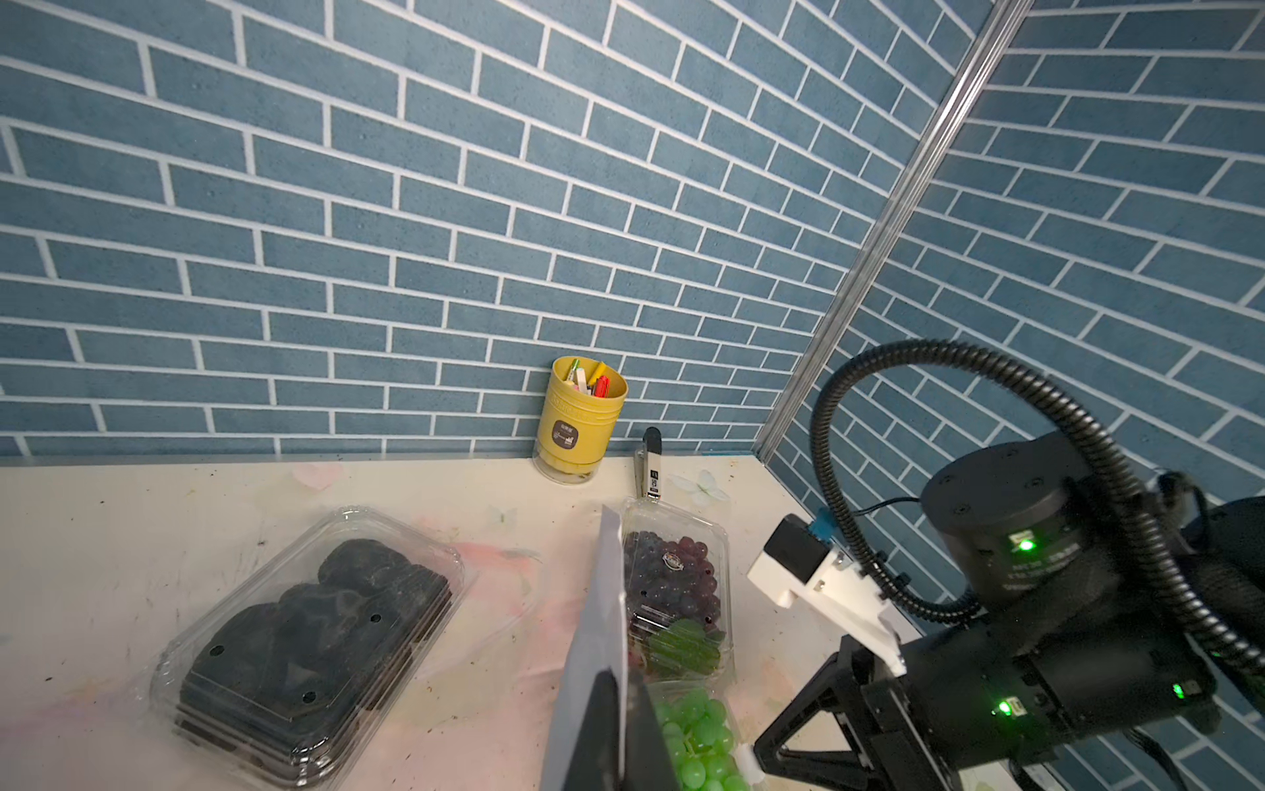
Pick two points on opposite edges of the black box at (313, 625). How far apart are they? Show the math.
Actual size ≈ 25.4 cm
Edges: (225, 760), (386, 515)
Apparent size = sqrt((386 - 225)^2 + (760 - 515)^2) = 293 px
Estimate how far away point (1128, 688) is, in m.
0.170
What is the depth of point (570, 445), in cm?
66.2
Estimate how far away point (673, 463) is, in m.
0.835
